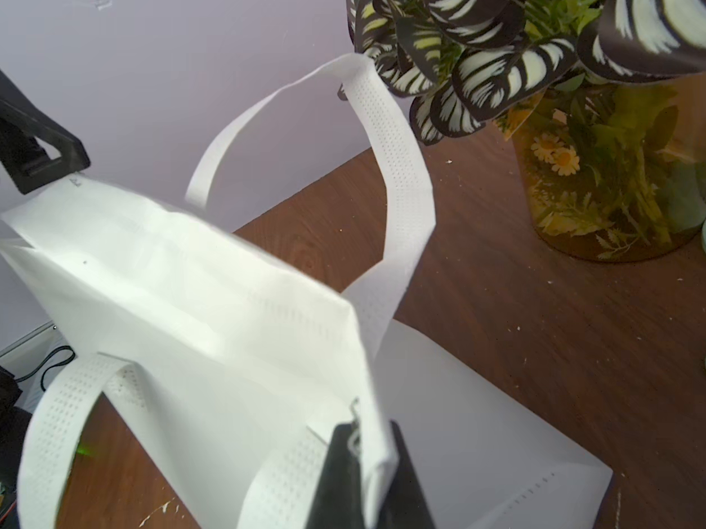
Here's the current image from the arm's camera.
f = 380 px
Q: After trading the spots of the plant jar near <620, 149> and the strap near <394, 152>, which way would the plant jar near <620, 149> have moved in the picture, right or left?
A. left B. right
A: A.
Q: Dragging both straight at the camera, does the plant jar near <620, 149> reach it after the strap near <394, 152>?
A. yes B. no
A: A.
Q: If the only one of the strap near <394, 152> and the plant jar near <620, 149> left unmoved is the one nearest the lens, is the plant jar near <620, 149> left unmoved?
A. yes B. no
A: B.
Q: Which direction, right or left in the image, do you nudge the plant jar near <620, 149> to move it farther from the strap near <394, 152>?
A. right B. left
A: A.
